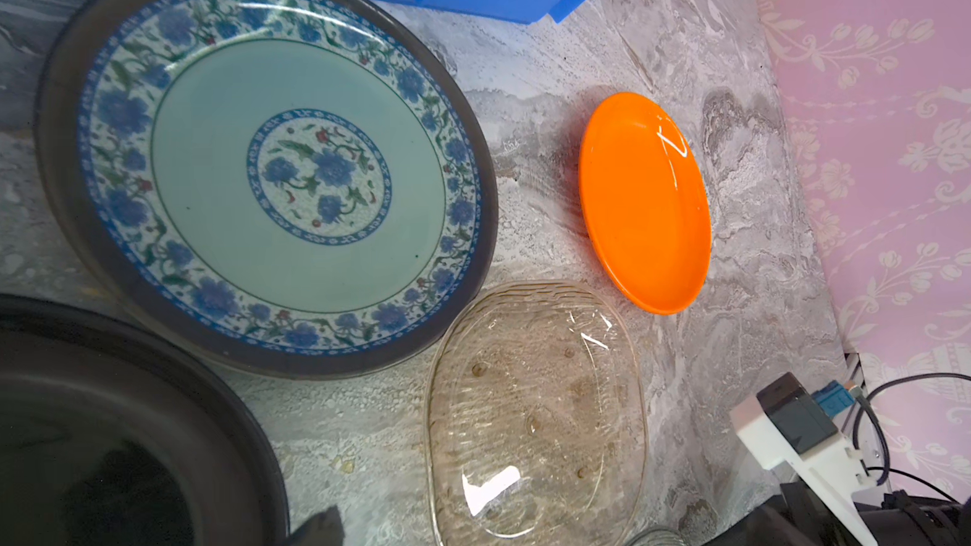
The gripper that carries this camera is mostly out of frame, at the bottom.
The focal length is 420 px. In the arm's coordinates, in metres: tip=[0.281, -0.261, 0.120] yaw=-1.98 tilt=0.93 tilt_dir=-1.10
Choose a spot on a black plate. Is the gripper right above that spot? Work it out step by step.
Black plate: at (84, 475)
Going straight down, the gripper lands at: (379, 462)
Offset right in the picture ≈ -0.086 m
Offset up in the picture ≈ 0.006 m (as if seen from straight overhead; perspective puts the point's pixel below the landing spot)
Picture right, in the arm's axes = (cos(yaw), sin(yaw)) = (cos(-1.98), sin(-1.98)) = (-0.398, -0.917)
Picture up, in the arm's axes = (-sin(yaw), cos(yaw)) = (0.917, -0.398)
Move = offset right * picture right + offset up * picture up = -0.086 * (-0.398, -0.917) + 0.006 * (0.917, -0.398) = (0.040, 0.076) m
New position = tip + move = (0.281, -0.261) + (0.040, 0.076) = (0.321, -0.185) m
Distance to move = sqrt(0.040^2 + 0.076^2) = 0.086 m
Lined up (within 0.02 m)? 0.086 >= 0.02, so no
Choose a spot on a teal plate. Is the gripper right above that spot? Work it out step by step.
Teal plate: at (288, 168)
Going straight down, the gripper lands at: (379, 462)
Offset right in the picture ≈ -0.045 m
Offset up in the picture ≈ 0.109 m
Picture right, in the arm's axes = (cos(yaw), sin(yaw)) = (cos(-1.98), sin(-1.98)) = (-0.398, -0.917)
Picture up, in the arm's axes = (-sin(yaw), cos(yaw)) = (0.917, -0.398)
Move = offset right * picture right + offset up * picture up = -0.045 * (-0.398, -0.917) + 0.109 * (0.917, -0.398) = (0.118, -0.002) m
New position = tip + move = (0.281, -0.261) + (0.118, -0.002) = (0.399, -0.263) m
Distance to move = sqrt(0.118^2 + (-0.002)^2) = 0.118 m
Lined up (within 0.02 m)? 0.118 >= 0.02, so no
